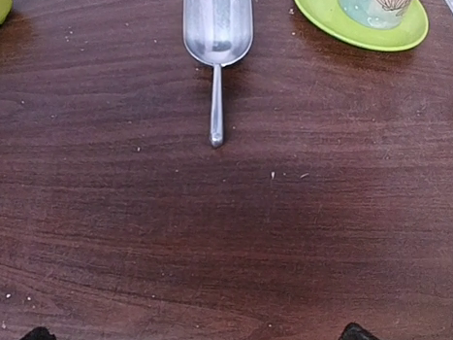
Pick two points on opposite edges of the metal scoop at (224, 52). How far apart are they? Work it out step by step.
Physical size ≈ 4.8 cm
Edge pixels: (188, 52), (247, 52)
Size in the image = 247 - 188 = 59 px
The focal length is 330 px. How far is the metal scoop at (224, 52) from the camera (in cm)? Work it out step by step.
Distance from the camera = focal length × physical size / size in the image = 330 × 4.8 / 59 = 26.8 cm
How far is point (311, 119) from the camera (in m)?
0.251
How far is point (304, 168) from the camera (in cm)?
23.5
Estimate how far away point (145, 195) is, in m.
0.245
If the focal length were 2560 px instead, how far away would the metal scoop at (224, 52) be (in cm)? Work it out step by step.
Distance from the camera = focal length × physical size / size in the image = 2560 × 4.8 / 59 = 208.3 cm
